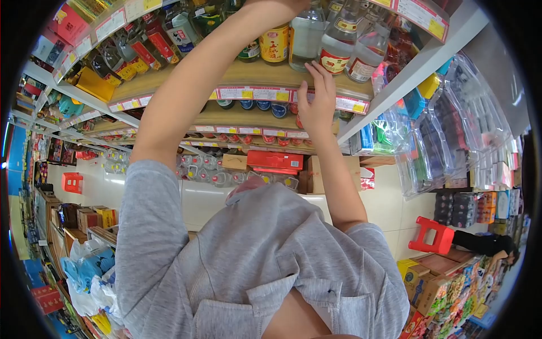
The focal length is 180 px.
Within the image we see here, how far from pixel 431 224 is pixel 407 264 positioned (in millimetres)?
649

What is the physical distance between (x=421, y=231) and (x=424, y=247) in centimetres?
26.6

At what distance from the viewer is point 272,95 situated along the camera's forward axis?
387 mm

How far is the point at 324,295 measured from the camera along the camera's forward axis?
16.0cm

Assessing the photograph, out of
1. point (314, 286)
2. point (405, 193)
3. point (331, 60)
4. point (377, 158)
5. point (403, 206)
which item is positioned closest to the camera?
point (314, 286)

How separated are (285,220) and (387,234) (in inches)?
75.21

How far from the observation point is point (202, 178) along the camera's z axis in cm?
147.9

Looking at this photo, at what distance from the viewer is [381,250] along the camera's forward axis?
0.26 m

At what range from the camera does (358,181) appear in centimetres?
92.3

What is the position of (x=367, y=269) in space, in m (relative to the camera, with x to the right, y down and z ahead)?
(0.154, 0.150, 0.211)

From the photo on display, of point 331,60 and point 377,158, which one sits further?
point 377,158

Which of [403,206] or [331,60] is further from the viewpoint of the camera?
[403,206]

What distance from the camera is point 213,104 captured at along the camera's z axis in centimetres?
70.4

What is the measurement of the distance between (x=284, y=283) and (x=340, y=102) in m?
0.39

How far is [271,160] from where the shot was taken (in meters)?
1.09

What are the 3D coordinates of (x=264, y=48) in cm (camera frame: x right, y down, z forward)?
(-1.1, -27.8, 31.6)

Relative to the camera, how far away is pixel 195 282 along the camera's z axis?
15.6cm

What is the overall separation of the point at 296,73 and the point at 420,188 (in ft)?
1.35

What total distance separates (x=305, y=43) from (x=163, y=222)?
1.834 ft

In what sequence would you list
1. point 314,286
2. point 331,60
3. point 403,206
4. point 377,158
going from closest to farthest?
point 314,286 → point 331,60 → point 377,158 → point 403,206

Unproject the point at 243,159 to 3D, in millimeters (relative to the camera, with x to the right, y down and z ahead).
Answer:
(-194, -104, 1283)

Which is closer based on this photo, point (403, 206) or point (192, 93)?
point (192, 93)

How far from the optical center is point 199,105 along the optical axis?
218mm
